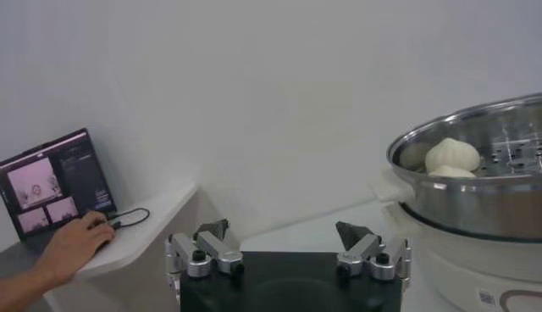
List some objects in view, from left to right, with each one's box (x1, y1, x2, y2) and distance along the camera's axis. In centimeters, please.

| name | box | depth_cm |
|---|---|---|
| black laptop | [0, 129, 116, 253] | 80.9 |
| white electric cooker | [371, 93, 542, 312] | 30.2 |
| metal steamer pot | [387, 93, 542, 242] | 27.2 |
| white steamed bun | [425, 138, 480, 172] | 43.9 |
| white steamed bun | [429, 165, 476, 177] | 37.8 |

